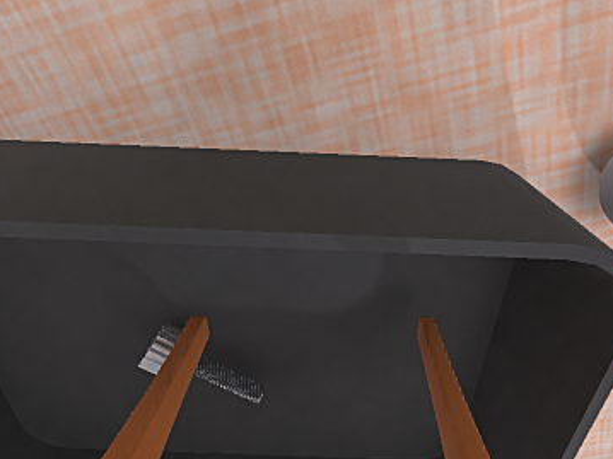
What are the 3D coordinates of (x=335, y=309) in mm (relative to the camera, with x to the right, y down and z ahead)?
(13, 33, 154)

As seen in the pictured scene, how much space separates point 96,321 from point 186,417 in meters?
0.068

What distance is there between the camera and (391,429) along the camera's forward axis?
189 millimetres

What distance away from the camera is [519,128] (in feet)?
0.378

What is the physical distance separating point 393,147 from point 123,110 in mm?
90

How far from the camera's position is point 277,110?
12.0 centimetres

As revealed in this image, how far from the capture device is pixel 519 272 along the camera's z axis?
13.1 cm

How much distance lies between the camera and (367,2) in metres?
0.103

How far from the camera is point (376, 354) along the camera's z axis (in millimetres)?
165

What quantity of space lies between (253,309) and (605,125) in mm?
146

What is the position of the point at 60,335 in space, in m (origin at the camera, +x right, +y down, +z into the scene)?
(-0.107, 0.046, 0.174)

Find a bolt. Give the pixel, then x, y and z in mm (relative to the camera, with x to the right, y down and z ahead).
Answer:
(204,366), at (-42, 57, 161)

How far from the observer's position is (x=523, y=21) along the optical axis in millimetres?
101

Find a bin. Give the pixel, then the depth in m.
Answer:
(289, 321), 0.160 m

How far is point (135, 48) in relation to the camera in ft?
0.380

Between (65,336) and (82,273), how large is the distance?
3.8cm
